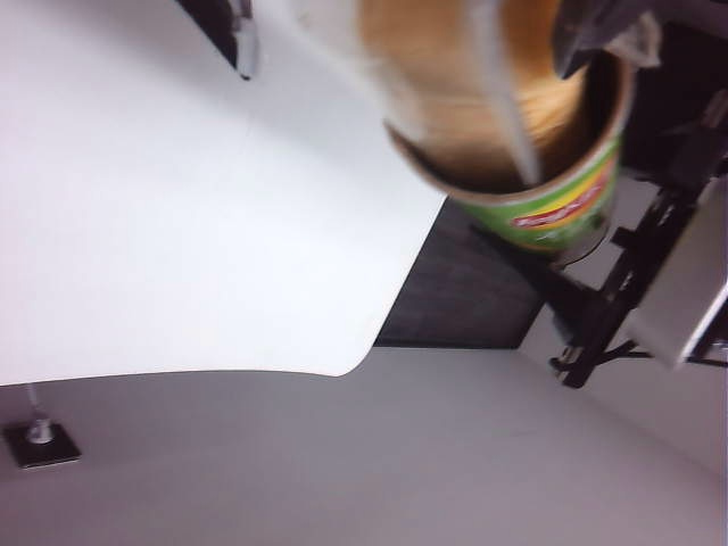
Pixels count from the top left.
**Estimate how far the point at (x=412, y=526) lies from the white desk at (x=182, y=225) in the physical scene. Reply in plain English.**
About 89.9 cm, straight-line.

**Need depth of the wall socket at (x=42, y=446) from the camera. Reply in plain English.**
I'd say 80.8 cm.

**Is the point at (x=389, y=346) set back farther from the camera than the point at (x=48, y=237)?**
Yes.

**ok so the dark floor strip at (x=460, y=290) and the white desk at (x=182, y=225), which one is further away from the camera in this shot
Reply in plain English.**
The dark floor strip, by depth.

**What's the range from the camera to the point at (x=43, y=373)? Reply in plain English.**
Looks like 38.5 cm.

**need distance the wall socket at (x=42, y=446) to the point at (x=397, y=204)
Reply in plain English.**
About 67.1 cm apart.

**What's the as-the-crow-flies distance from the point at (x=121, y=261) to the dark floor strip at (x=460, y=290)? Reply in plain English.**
That's roughly 230.8 cm.

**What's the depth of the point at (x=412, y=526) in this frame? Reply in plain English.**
Roughly 107.0 cm.

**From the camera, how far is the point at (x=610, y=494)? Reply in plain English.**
I'd estimate 169.4 cm.

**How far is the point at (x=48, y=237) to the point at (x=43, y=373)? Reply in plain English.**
Roughly 11.2 cm.

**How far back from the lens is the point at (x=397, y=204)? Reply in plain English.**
About 61.0 cm from the camera.

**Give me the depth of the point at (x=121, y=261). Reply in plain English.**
Maybe 38.7 cm.

